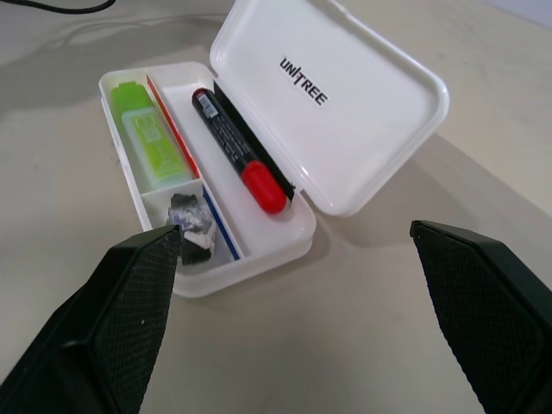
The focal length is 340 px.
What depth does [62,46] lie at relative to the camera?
0.323 m

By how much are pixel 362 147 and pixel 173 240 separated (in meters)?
0.120

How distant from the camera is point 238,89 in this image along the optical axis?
0.254 metres

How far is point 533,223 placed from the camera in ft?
0.773

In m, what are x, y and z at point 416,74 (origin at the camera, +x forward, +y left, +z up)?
(0.160, -0.069, 0.063)

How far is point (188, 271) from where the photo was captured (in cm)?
17.6

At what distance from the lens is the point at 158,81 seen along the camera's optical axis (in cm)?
27.5

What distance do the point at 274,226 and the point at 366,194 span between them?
5.4cm

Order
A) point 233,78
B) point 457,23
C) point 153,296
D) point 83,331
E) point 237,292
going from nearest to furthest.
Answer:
point 83,331 → point 153,296 → point 237,292 → point 233,78 → point 457,23

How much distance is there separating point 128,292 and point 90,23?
0.392 m

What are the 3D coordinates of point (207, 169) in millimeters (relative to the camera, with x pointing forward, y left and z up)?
(226, 42, 25)

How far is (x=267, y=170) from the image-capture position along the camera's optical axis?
20.7 cm

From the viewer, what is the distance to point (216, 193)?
21.4 cm

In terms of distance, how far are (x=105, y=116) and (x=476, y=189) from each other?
0.950ft

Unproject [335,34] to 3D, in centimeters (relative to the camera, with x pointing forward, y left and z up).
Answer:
(20.1, -3.8, 10.2)

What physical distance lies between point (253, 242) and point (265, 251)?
0.047ft

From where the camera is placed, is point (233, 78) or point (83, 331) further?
point (233, 78)

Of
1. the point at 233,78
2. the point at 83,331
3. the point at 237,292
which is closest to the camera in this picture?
the point at 83,331

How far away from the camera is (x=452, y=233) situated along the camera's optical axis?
0.083 metres

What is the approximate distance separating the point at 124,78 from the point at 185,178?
0.386ft

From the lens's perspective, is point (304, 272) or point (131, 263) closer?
point (131, 263)

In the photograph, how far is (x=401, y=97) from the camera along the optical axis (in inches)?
6.53

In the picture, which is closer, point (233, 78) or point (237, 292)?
point (237, 292)
